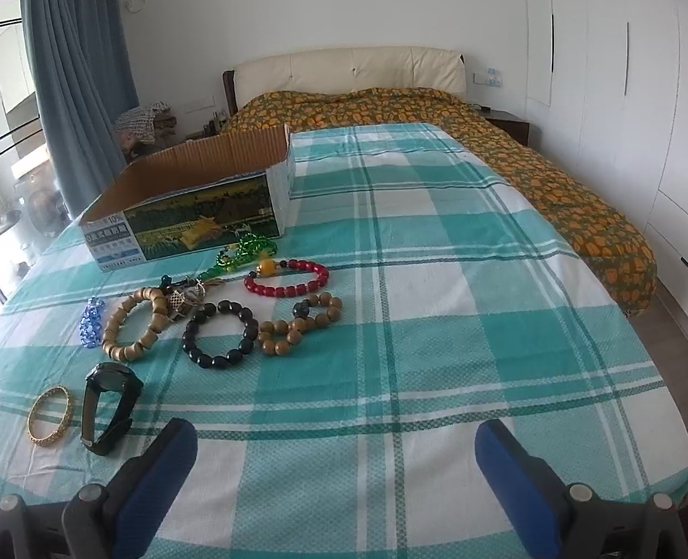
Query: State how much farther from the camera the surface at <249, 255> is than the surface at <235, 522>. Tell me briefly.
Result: About 20.1 centimetres.
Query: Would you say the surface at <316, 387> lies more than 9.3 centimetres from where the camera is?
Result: yes
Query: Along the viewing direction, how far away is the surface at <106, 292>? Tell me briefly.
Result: The depth is 34.9 centimetres.
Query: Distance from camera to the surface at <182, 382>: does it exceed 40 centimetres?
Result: no
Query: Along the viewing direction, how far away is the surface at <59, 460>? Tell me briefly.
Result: About 17.3 centimetres.
